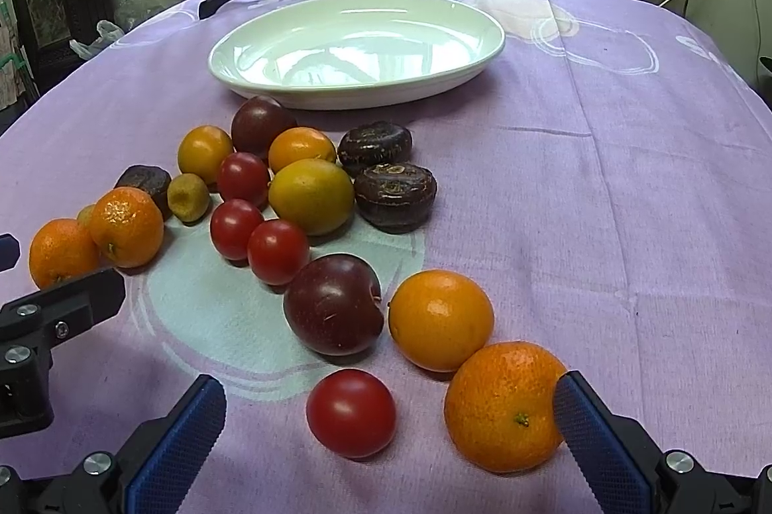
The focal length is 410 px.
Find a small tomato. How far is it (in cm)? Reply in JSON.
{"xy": [350, 412], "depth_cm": 12.2}
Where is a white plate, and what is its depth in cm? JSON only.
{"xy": [357, 50], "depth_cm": 34.0}
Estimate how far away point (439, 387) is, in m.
0.151
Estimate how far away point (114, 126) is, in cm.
29.8
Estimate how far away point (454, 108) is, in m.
0.277
